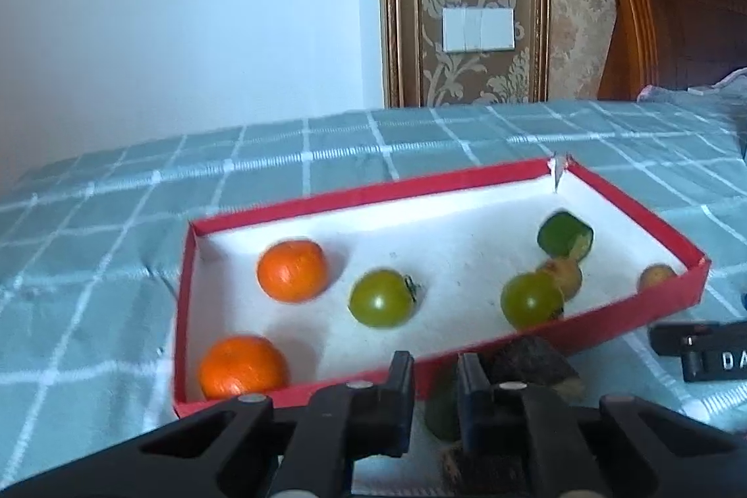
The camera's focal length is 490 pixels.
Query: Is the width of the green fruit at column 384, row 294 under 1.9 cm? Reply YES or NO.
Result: NO
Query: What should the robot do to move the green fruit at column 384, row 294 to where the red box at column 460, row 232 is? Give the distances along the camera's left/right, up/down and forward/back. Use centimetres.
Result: right: 4.7 cm, up: 3.6 cm and forward: 11.3 cm
